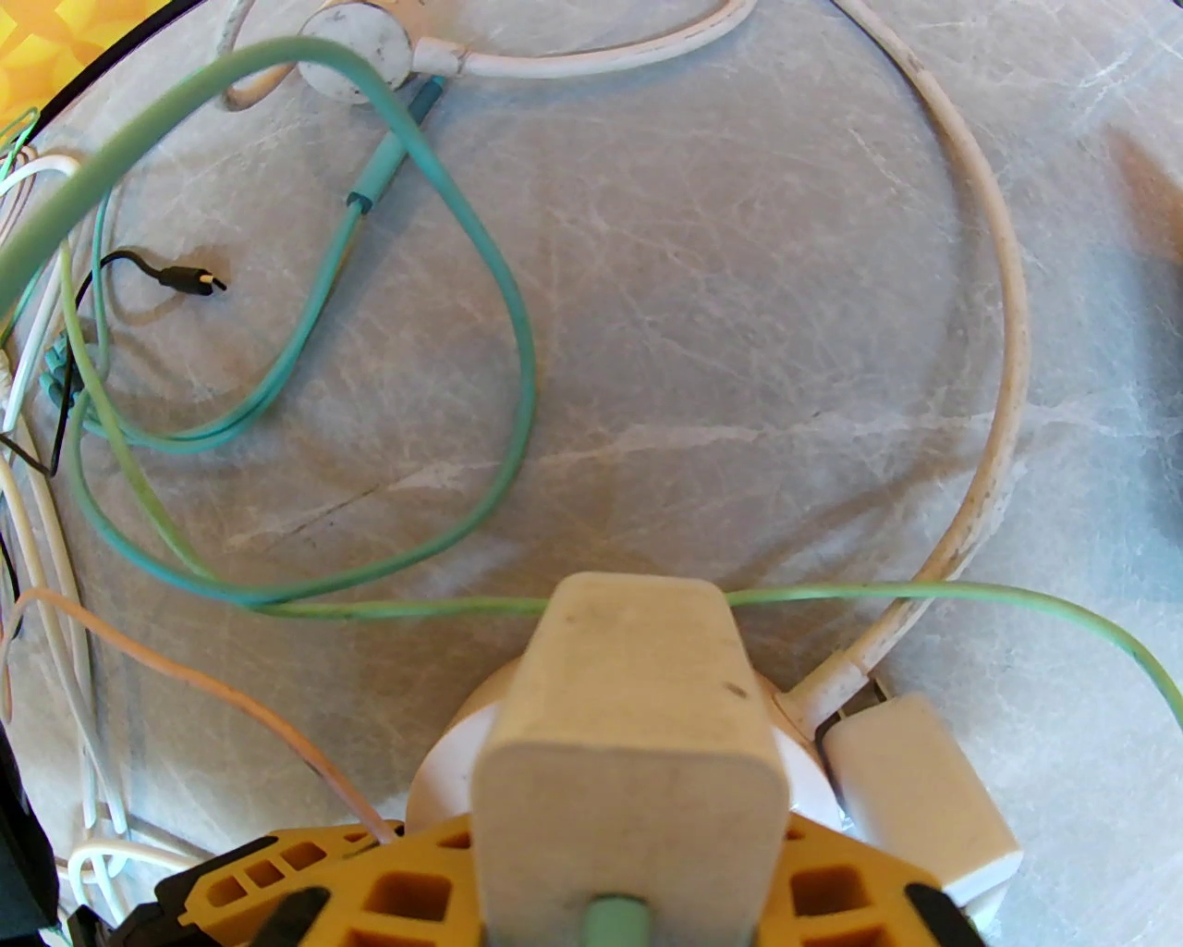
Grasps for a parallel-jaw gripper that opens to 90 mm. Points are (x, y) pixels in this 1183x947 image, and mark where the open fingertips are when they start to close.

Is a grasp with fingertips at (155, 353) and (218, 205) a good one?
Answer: Yes

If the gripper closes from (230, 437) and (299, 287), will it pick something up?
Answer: No

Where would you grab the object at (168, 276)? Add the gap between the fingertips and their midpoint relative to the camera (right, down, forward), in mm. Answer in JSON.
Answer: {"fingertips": [[160, 324], [192, 236]], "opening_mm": 29, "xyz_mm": [-131, -71, 146]}

